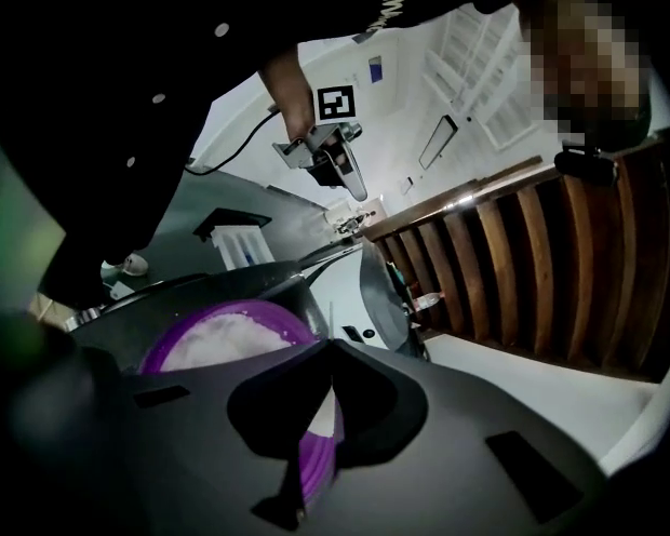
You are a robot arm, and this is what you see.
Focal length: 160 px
Which sits in front relative to the camera, the spot at (484,294) or the spot at (375,232)? Return JSON. Answer: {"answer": "spot at (484,294)"}
Which sits in front relative to the camera, the spot at (349,256) or the spot at (455,354)? Return JSON. Answer: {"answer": "spot at (349,256)"}
Give the depth of the spot at (353,316) relative to the camera. Give it in centimetres. Return JSON. Answer: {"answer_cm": 63.9}
How far from the camera would you say the spot at (358,281) is? Give it in centimetres. Return JSON. Answer: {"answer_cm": 63.3}
Under 200 cm from the camera, the spot at (350,268)? Return JSON. Answer: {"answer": true}
Work out how far the spot at (455,354) is from the spot at (350,268). Give it in centimetres. Return JSON. Answer: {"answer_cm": 141.9}
